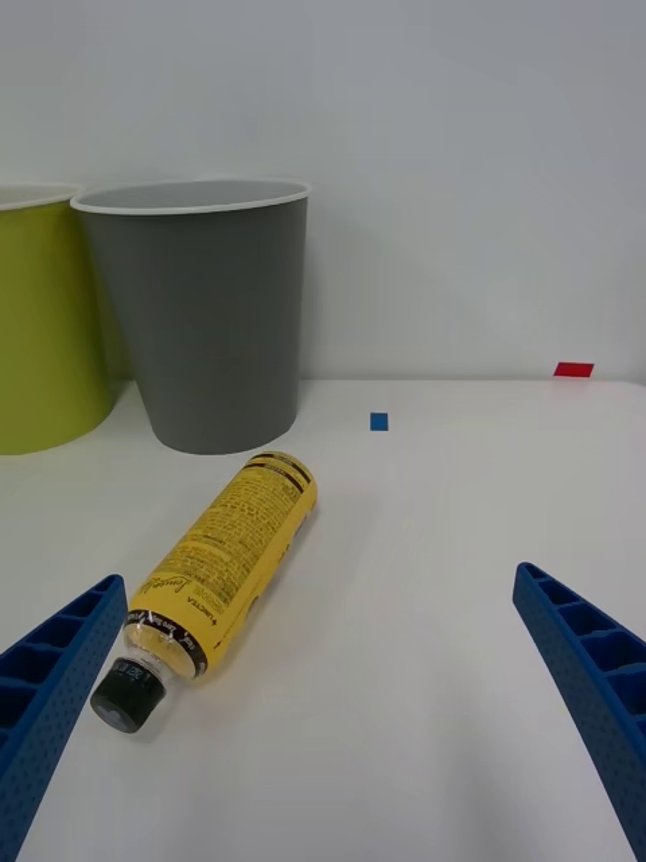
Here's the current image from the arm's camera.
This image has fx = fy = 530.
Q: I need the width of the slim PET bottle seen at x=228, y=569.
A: about 2.4 in
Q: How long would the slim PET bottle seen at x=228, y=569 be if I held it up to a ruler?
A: about 8.1 in
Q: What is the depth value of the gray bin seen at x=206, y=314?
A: about 17.1 in
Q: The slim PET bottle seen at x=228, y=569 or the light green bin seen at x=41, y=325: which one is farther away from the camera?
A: the light green bin
